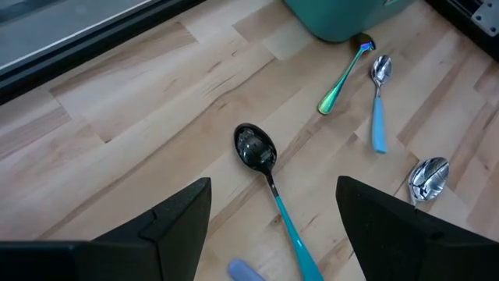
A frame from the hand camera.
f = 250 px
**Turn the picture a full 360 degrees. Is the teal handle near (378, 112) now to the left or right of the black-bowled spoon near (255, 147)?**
Right.

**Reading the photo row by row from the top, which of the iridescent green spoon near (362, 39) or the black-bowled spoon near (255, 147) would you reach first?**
The iridescent green spoon.

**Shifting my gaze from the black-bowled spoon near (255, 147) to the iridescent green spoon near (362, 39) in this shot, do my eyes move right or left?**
Right.

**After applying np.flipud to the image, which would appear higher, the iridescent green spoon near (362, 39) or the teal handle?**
The teal handle.

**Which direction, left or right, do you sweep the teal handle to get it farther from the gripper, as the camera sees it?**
Right.

